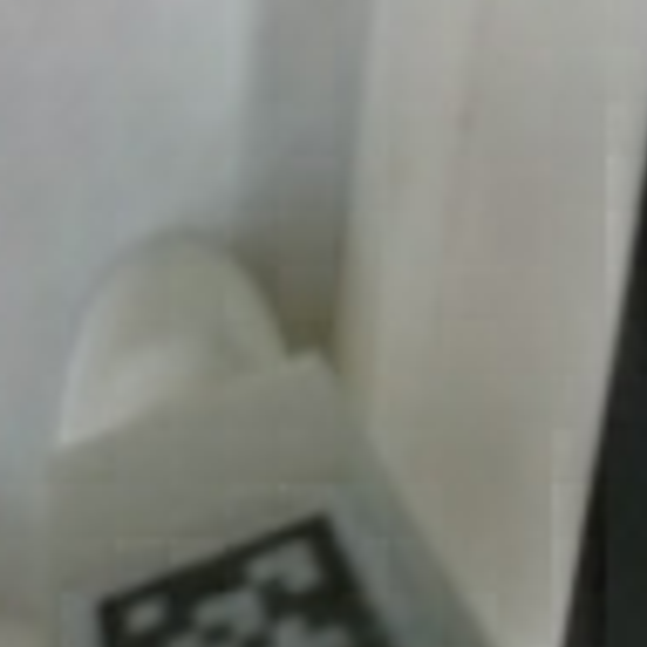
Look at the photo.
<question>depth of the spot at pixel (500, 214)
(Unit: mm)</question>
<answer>120 mm, roughly.</answer>
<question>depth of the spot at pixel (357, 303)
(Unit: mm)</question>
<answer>132 mm, roughly.</answer>
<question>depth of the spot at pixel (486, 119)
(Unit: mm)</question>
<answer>118 mm, roughly.</answer>
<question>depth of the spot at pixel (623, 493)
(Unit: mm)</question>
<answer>159 mm, roughly.</answer>
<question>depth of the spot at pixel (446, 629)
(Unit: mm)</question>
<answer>70 mm, roughly.</answer>
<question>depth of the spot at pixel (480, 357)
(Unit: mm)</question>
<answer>122 mm, roughly.</answer>
